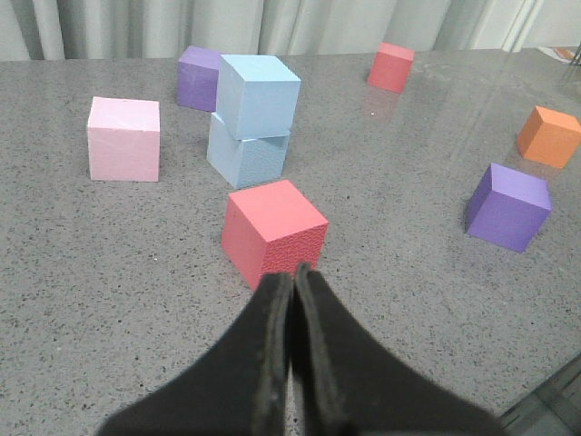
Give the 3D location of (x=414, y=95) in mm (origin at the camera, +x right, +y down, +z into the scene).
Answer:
(215, -178, 781)

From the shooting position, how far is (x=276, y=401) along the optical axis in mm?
69

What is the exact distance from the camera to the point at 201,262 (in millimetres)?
376

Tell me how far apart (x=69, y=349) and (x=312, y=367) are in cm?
27.3

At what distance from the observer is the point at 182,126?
545 millimetres

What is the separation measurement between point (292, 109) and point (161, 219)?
16.4cm

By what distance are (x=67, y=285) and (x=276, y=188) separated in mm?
176

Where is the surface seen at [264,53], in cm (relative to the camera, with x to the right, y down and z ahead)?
(-4.9, -26.4, 81.6)

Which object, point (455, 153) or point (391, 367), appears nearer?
point (391, 367)

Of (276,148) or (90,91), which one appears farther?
(90,91)

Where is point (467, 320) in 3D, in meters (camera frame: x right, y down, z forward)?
(0.152, 0.105, 0.386)

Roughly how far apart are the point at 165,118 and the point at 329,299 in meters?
0.496

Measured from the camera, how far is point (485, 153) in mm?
655

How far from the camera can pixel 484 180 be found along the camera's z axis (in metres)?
0.493

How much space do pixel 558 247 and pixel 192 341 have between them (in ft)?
1.352

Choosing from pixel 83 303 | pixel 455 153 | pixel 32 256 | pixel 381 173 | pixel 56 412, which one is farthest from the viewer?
pixel 455 153

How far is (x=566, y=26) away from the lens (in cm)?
126.3

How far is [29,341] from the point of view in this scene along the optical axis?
0.294m

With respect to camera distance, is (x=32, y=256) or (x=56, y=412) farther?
(x=32, y=256)

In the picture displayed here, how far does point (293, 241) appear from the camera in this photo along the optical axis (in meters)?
0.343

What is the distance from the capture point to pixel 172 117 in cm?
55.8

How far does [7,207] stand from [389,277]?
0.340m

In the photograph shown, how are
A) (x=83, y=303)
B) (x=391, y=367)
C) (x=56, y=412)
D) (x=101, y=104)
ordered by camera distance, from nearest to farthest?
(x=391, y=367)
(x=56, y=412)
(x=83, y=303)
(x=101, y=104)
